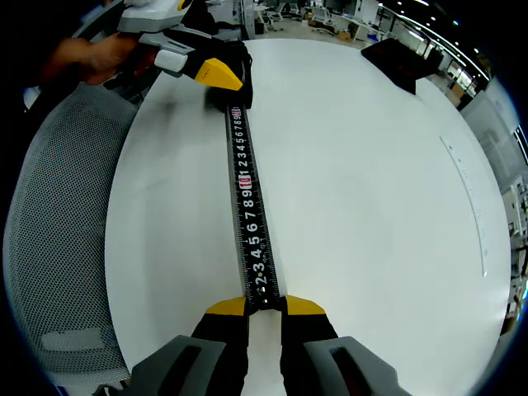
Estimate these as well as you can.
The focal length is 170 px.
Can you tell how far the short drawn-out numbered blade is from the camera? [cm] 11.7 cm
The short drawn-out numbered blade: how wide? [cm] 2.2 cm
